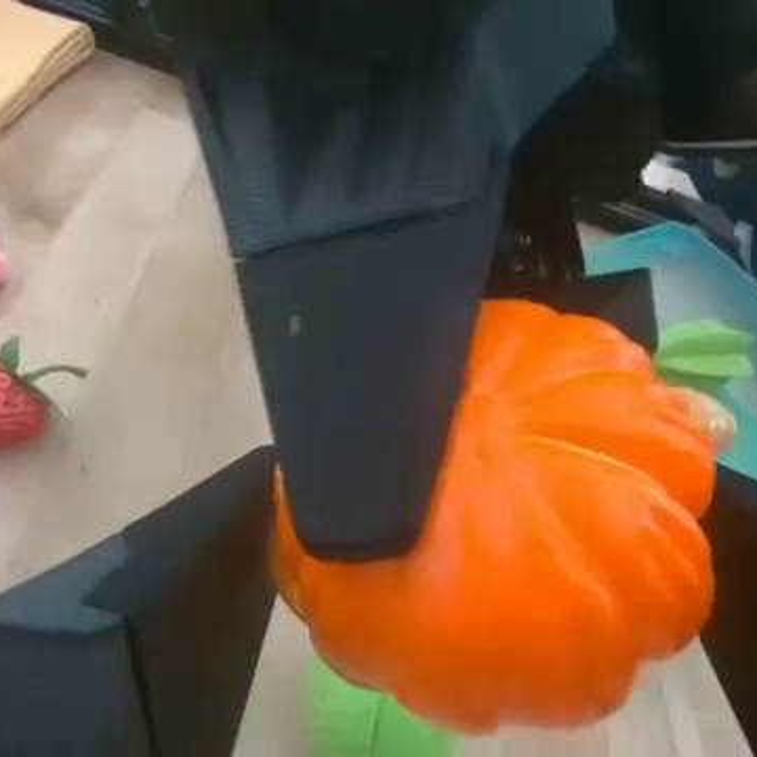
1. How far to the side of the end effector does the pumpkin @ (524, 524) lie (cm)? Use a full sentence.
The left/right displacement of the pumpkin @ (524, 524) relative to the tool tip is 0.4 centimetres right.
2. Say the depth of the pumpkin @ (524, 524). Answer in cm. Use a full sentence.
The pumpkin @ (524, 524) has a depth from the camera of 7.7 centimetres.
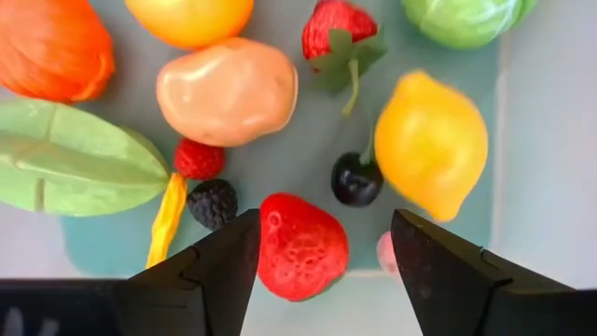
3. How far to the side of the end effector does the strawberry @ (302, 245) lie (cm)? Use a full sentence.
The left/right displacement of the strawberry @ (302, 245) relative to the tool tip is 1.0 centimetres left.
4. Say the depth of the strawberry @ (302, 245). Answer in cm. Use a full sentence.
The strawberry @ (302, 245) has a depth from the camera of 12.0 centimetres.
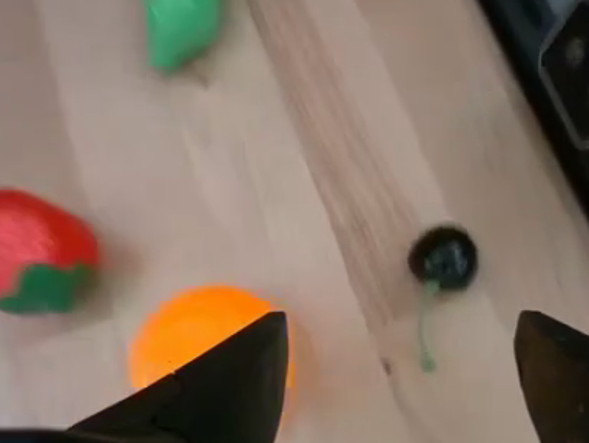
5. How far to the side of the end effector does the dark cherry @ (444, 257) lie (cm)? Use a full sentence.
The left/right displacement of the dark cherry @ (444, 257) relative to the tool tip is 2.4 centimetres right.
6. Say the depth of the dark cherry @ (444, 257). Answer in cm. Use a full sentence.
The dark cherry @ (444, 257) has a depth from the camera of 17.9 centimetres.
